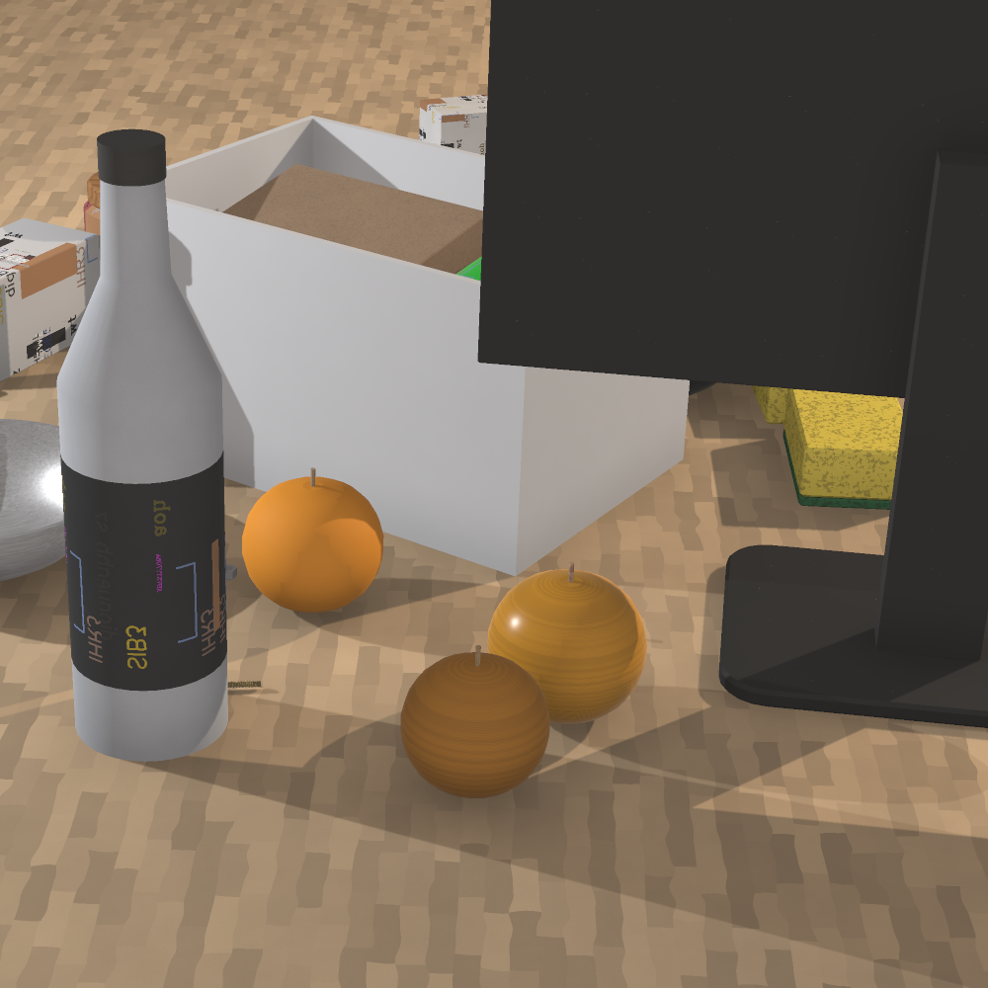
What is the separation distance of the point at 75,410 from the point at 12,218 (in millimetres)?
826

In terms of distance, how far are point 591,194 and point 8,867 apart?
0.436 meters

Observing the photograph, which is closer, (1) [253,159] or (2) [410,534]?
(2) [410,534]

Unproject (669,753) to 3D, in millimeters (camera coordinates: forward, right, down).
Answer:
(1085, 87, 129)

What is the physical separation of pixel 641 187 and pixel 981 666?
31.2 centimetres

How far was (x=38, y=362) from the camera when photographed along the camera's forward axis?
150.1cm

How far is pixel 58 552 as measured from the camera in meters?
1.194

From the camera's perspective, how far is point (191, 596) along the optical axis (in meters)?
1.031

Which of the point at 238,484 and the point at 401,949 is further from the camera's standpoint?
the point at 238,484

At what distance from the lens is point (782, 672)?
1.141 metres

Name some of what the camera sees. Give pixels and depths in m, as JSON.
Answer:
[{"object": "sponge", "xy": [842, 448], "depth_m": 1.329}]

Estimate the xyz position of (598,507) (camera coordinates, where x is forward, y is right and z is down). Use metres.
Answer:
(1.313, 0.063, 0.008)

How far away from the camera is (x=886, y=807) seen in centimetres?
104.9

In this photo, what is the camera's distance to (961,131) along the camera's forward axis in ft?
3.499

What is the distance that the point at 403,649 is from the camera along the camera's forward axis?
3.829 feet

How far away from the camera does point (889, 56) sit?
41.54 inches

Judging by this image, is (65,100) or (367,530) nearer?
(367,530)

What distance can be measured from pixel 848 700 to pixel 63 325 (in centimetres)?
66.4
